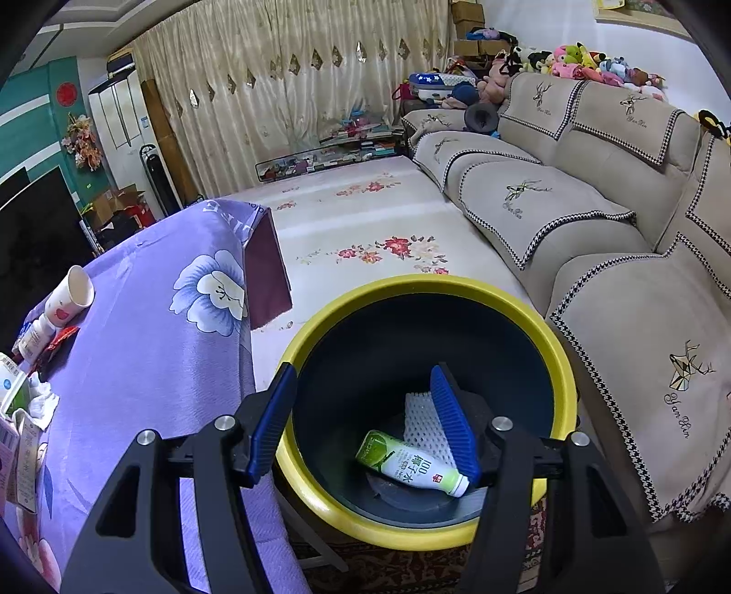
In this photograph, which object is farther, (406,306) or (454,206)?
(454,206)

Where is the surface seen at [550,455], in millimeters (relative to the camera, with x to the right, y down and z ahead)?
(57, 47, 61)

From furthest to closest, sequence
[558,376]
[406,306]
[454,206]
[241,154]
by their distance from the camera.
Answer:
[241,154] → [454,206] → [406,306] → [558,376]

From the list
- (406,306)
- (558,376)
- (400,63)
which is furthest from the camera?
(400,63)

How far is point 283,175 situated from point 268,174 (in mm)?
148

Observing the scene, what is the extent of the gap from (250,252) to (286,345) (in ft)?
1.462

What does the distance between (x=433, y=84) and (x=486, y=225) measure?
141.1 cm

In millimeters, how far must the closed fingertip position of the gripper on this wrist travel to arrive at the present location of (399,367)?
202

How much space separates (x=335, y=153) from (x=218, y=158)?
1196 millimetres

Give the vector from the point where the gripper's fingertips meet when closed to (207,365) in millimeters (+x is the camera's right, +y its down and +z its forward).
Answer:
(-115, 13, 51)

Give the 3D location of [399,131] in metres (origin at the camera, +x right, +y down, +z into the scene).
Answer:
(0.317, -1.463, 2.131)

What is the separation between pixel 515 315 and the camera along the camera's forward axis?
22.2cm

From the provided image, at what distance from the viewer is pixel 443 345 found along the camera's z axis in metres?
0.292

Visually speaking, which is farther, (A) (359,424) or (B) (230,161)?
(B) (230,161)

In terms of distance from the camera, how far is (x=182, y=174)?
2.140m

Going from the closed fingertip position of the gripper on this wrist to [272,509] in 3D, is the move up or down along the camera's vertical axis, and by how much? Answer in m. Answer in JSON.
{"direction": "down", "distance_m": 0.091}

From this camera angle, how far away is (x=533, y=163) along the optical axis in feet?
3.410

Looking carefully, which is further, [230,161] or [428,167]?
[230,161]

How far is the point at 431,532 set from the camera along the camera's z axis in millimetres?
116

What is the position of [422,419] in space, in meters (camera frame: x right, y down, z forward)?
(0.078, 0.159, 0.340)

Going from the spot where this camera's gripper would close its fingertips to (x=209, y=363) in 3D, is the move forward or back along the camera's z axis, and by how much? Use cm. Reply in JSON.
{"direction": "forward", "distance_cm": 5.4}

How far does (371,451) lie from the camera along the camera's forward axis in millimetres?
320

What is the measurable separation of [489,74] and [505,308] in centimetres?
228.4

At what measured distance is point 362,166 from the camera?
2.066m

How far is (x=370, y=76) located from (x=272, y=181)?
4.427ft

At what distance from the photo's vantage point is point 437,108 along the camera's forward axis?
5.436 ft

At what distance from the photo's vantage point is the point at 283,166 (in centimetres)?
217.5
